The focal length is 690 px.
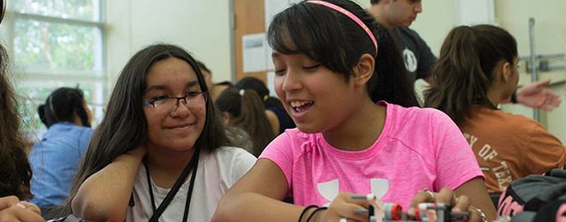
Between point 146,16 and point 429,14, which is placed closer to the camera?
point 429,14

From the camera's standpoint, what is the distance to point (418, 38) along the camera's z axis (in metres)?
3.29

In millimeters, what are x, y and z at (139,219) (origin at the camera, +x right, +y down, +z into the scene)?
(-388, 295, 1850)

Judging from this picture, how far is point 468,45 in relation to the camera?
8.21 feet

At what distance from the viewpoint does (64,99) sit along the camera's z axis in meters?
3.92

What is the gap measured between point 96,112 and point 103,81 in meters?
0.42

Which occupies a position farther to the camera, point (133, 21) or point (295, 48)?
point (133, 21)

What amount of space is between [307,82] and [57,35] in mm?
5850

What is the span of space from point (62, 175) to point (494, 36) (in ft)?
7.25

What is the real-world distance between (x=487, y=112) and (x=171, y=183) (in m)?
1.14

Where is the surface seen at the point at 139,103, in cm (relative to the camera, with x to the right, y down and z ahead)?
(-39, -2, 187)

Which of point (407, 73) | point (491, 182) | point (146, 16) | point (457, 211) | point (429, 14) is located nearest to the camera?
point (457, 211)

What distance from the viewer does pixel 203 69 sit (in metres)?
3.18

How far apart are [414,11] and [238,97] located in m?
1.04

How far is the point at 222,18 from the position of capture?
21.0ft

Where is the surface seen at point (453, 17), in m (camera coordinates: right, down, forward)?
(1.24, -0.68, 5.12)

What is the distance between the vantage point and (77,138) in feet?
11.7

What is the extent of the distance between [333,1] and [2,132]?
83 cm

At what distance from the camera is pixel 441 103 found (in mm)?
2462

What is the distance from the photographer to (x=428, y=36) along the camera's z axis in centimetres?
523

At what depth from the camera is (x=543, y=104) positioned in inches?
129

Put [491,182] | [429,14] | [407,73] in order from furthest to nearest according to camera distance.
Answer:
1. [429,14]
2. [491,182]
3. [407,73]

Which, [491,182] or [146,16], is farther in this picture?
[146,16]
